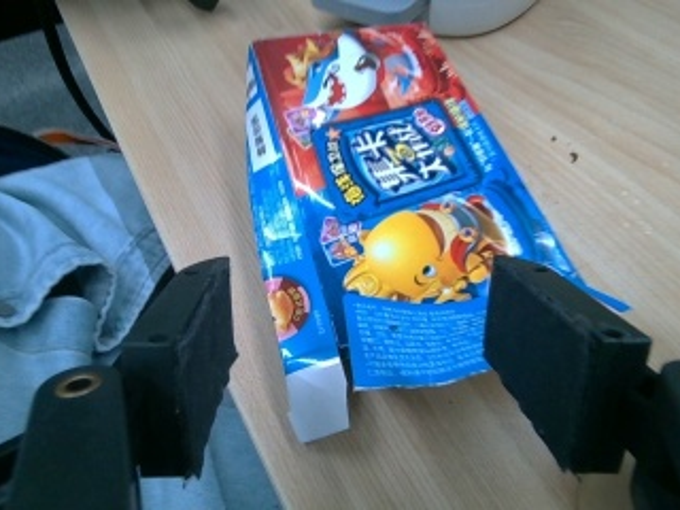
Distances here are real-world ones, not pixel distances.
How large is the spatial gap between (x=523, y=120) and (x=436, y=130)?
0.075 metres

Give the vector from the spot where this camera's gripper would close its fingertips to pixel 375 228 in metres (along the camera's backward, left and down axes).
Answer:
(-0.077, -0.010, -0.017)

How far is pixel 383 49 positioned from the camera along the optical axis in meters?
0.227

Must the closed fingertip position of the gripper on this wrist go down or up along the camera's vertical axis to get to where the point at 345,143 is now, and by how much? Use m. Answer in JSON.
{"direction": "up", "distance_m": 0.056}

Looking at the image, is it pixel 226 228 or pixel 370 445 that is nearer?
pixel 370 445

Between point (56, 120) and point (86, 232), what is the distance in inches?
49.62

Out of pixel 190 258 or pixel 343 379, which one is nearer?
pixel 343 379

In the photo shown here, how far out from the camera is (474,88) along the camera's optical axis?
0.879ft

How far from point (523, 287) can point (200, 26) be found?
31.1cm

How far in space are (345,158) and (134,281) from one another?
0.131 meters

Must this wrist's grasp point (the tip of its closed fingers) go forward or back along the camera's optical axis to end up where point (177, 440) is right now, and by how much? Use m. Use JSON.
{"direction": "back", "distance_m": 0.043}

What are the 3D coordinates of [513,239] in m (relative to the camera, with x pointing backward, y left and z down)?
(-0.180, -0.066, -0.006)

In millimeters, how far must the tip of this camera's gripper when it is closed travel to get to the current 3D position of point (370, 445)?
85

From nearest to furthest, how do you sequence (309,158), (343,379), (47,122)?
(343,379) → (309,158) → (47,122)

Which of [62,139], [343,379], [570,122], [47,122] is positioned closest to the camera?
[343,379]

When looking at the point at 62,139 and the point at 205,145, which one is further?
the point at 62,139

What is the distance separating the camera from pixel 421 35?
0.758 ft

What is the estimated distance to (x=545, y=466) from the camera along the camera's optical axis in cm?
16.4

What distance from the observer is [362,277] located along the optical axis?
0.179 metres

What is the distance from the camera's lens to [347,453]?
0.551ft

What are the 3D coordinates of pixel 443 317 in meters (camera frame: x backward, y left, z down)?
(-0.165, -0.036, 0.022)

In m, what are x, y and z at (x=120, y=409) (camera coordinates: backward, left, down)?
(-0.060, 0.029, 0.021)

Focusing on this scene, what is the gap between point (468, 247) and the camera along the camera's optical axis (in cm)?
18.0

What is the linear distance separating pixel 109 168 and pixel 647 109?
327mm

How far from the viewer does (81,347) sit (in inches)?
8.04

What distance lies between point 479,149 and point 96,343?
197mm

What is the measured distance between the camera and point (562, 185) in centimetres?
22.8
